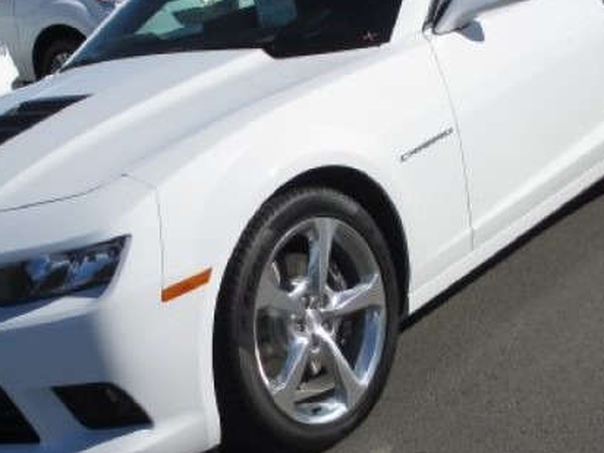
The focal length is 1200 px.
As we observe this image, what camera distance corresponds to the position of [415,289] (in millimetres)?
3724

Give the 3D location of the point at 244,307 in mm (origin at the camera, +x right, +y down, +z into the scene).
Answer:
(-152, 209, 3116)

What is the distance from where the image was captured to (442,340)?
4092 mm

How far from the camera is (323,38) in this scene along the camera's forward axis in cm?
398

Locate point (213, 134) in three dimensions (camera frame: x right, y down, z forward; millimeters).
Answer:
(-241, -250, 3231)

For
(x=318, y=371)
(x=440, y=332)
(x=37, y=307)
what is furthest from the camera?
(x=440, y=332)

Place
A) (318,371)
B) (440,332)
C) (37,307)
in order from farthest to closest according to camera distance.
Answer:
(440,332)
(318,371)
(37,307)

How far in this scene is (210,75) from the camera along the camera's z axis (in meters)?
3.82

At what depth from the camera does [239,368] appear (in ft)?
10.2

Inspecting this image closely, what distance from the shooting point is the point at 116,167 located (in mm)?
3150

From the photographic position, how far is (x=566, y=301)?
4.24 metres

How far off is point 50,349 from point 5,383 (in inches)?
6.2

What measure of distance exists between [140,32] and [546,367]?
2031 mm

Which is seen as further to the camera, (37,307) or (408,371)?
(408,371)

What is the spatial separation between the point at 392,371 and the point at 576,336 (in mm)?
609

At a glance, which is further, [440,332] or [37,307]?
[440,332]

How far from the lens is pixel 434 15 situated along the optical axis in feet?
13.1

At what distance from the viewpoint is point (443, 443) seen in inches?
133

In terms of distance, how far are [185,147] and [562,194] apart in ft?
5.82

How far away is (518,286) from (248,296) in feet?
5.30

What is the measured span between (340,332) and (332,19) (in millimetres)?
1122

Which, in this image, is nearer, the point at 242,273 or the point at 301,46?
the point at 242,273

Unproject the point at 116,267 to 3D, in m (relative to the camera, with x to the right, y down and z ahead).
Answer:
(-0.45, 0.10, 2.90)
